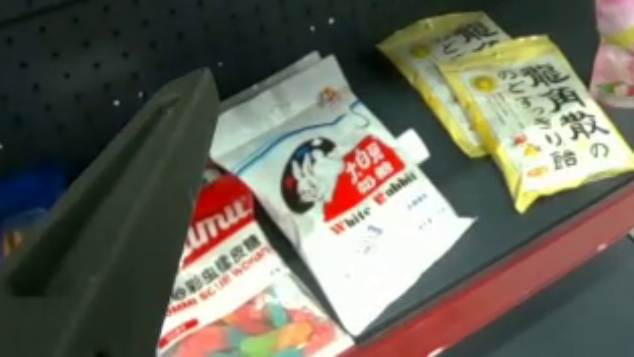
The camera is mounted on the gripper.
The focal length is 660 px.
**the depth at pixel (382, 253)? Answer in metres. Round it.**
~0.52 metres.

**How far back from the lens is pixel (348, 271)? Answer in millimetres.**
~518 millimetres.

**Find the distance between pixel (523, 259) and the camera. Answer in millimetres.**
~538 millimetres.

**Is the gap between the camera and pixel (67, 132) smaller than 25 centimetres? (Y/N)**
N.

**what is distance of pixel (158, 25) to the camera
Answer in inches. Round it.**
~23 inches.

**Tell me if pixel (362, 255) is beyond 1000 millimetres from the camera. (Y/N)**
N.

